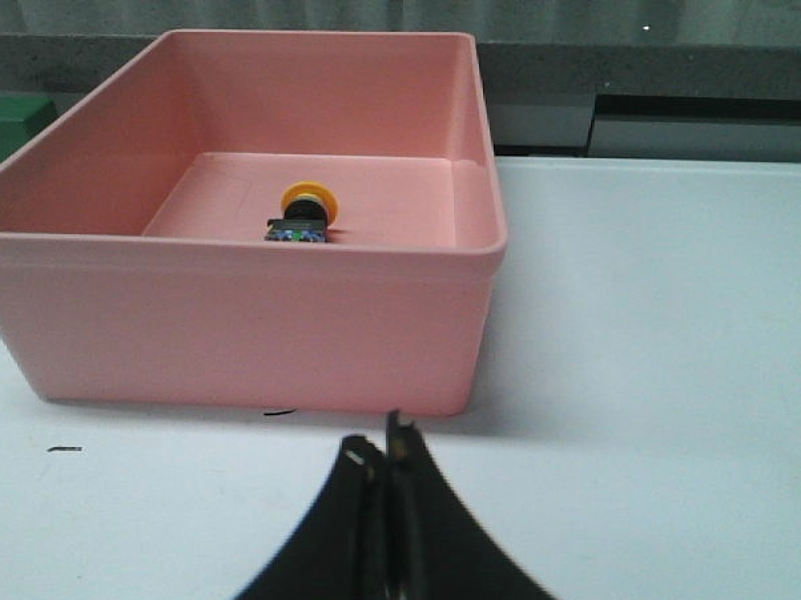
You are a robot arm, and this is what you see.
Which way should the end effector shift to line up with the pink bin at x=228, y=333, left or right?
left
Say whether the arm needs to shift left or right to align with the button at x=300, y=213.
left
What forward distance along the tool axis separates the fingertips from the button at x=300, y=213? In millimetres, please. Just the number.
316
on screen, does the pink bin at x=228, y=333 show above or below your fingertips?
Above.
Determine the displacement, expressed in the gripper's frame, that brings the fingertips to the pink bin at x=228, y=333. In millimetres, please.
left: 68, down: 43, forward: 169
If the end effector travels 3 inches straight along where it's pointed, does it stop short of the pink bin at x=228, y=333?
Yes.
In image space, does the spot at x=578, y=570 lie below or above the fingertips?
Below.
